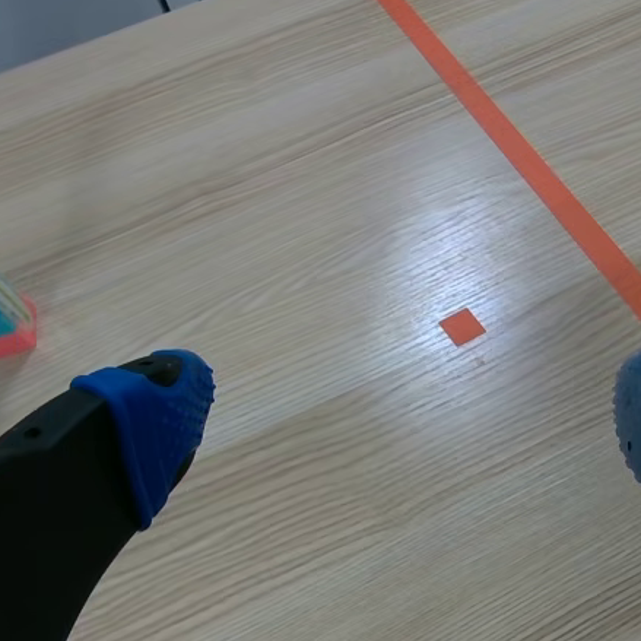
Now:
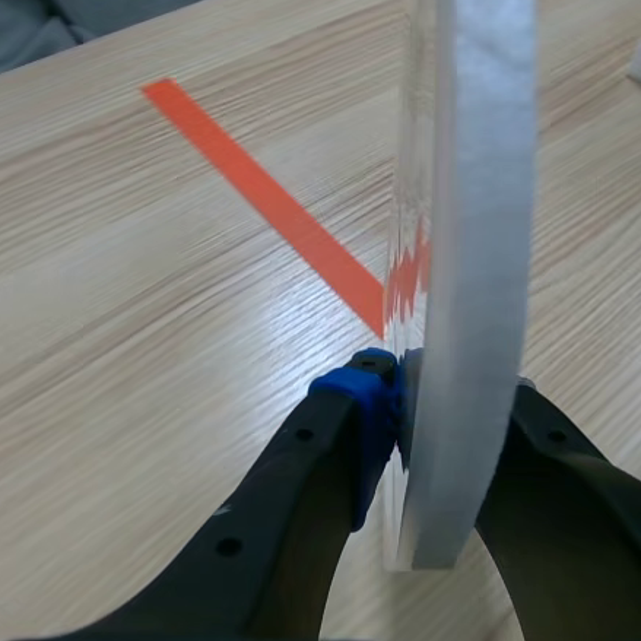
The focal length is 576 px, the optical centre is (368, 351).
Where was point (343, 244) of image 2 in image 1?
[490, 95]
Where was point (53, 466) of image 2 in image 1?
[302, 195]
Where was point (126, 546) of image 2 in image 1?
[339, 237]
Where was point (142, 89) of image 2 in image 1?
out of view
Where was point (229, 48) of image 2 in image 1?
out of view
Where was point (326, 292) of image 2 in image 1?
[473, 122]
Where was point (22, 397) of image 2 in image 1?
[286, 160]
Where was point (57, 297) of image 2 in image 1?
[308, 109]
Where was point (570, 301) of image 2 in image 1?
out of view
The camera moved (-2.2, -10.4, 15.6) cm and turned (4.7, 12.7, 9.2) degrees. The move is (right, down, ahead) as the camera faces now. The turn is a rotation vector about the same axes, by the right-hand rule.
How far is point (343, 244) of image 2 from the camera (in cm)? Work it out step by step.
In image 1: (490, 95)
Lens distortion: small
Without the rotation = (490, 95) rotated by (-4.7, -12.7, -9.2) degrees = (323, 147)
Parallax in y = 147 - 244 = -97 px
Pixels from centre = 147 - 351 = -204 px
Depth = (focal length * move down - pixels from centre * move ahead) / parallax = (576 * (-10.4) - (-204) * 15.6) / (-97) = (-5990.4 - (-3182.4)) / (-97) = -2808 / (-97) = 28.9 cm
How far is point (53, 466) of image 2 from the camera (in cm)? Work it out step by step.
In image 1: (302, 195)
Lens distortion: small
Without the rotation = (302, 195) rotated by (-4.7, -12.7, -9.2) degrees = (148, 261)
Parallax in y = 261 - 466 = -205 px
Pixels from centre = 261 - 351 = -90 px
Depth = (focal length * move down - pixels from centre * move ahead) / parallax = (576 * (-10.4) - (-90) * 15.6) / (-205) = (-5990.4 - (-1404)) / (-205) = -4586.4 / (-205) = 22.4 cm
